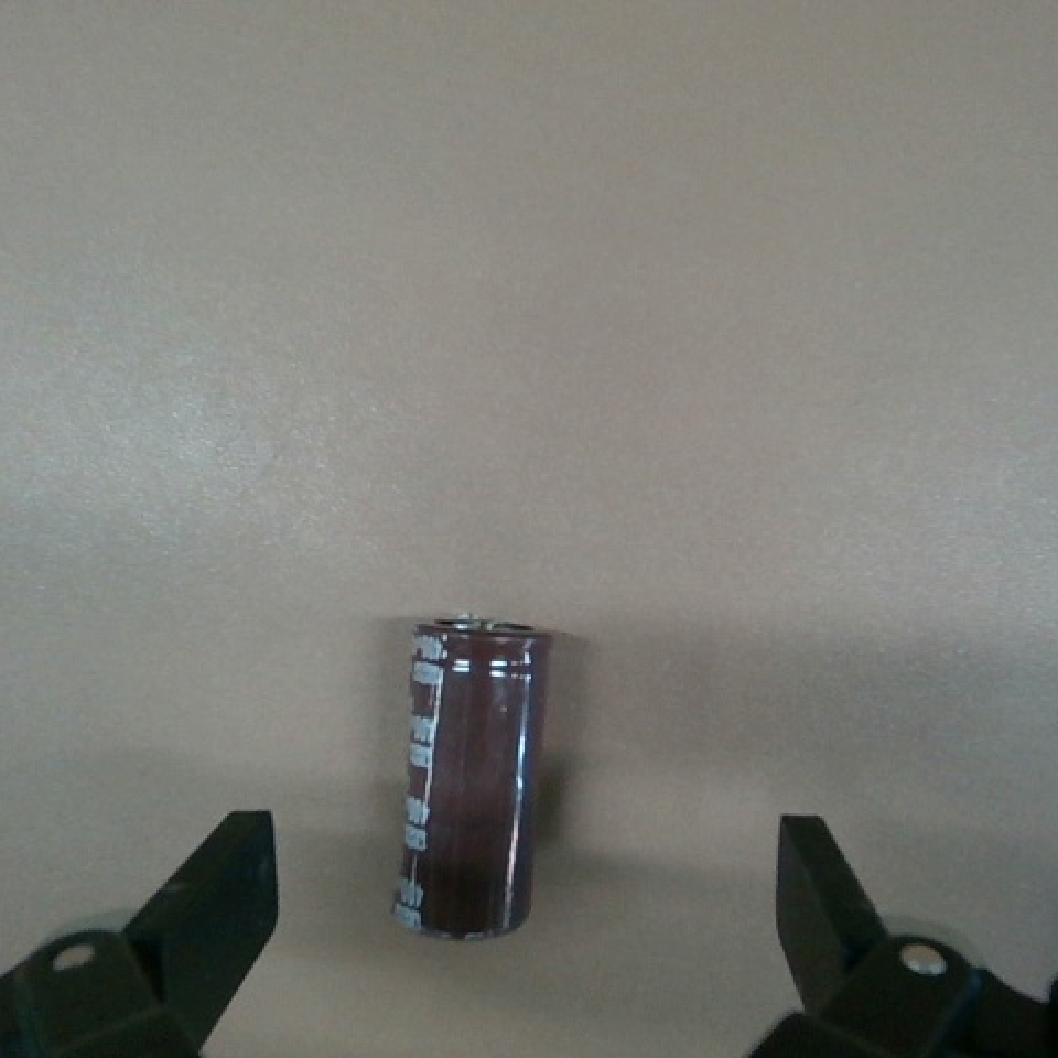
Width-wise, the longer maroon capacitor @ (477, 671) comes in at 2.6 cm.
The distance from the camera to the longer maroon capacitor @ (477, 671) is 17.0 cm.
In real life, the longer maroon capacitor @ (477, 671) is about 6.3 cm long.
